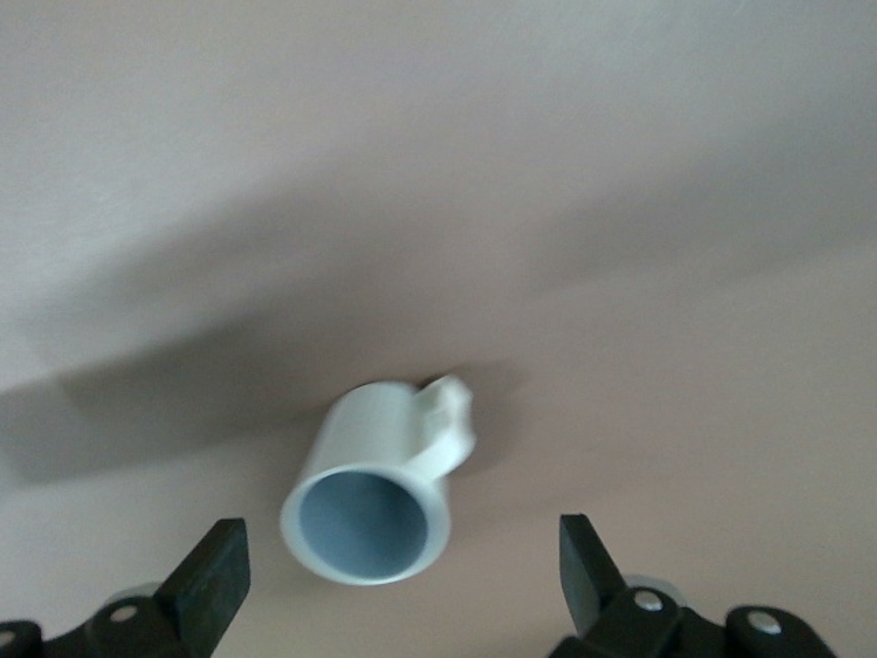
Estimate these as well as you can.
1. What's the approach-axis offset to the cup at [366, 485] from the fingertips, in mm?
That'd be 160 mm.
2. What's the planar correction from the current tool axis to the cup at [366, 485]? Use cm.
You'd move 3.4 cm to the left and 5.5 cm down.
